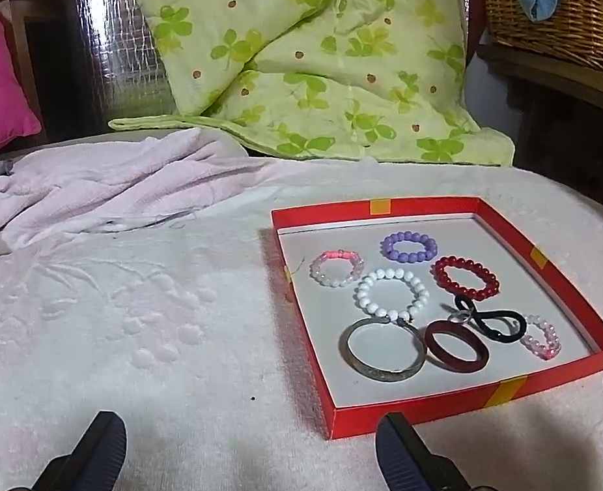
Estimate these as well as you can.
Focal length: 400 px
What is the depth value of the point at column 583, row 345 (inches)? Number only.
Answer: 11.4
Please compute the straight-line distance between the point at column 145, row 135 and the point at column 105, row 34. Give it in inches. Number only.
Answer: 18.1
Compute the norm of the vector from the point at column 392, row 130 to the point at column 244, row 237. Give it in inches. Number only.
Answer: 19.4
